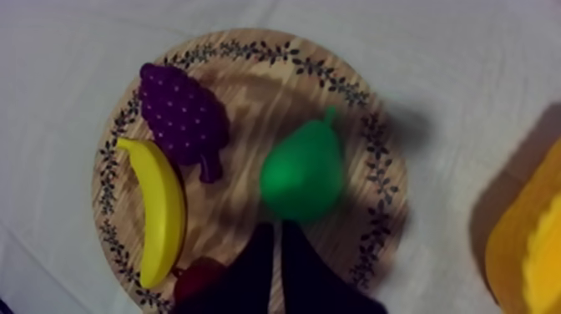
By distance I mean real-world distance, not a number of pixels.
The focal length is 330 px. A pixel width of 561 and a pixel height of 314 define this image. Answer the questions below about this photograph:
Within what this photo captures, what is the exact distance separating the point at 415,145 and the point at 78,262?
14.76 inches

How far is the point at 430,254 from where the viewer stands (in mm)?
261

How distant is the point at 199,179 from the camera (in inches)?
10.35

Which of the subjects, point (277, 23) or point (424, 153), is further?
point (277, 23)

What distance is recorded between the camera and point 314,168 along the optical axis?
0.22 metres

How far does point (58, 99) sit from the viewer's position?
32.8 centimetres

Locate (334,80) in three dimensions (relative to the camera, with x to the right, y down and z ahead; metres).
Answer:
(0.038, -0.068, 0.276)

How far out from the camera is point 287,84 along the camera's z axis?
28.5 centimetres

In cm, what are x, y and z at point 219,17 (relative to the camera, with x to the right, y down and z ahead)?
(-7.3, -14.8, 31.1)

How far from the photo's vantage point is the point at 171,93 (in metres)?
0.26

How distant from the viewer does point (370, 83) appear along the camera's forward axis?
284 mm

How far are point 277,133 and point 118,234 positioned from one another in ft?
0.63

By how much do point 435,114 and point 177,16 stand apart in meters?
0.29

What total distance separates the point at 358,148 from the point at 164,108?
0.17 m

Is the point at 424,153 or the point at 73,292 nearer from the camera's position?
the point at 424,153

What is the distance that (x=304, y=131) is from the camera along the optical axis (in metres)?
0.24

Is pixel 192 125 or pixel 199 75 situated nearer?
pixel 192 125

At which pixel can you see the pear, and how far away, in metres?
(302, 171), 0.224 metres
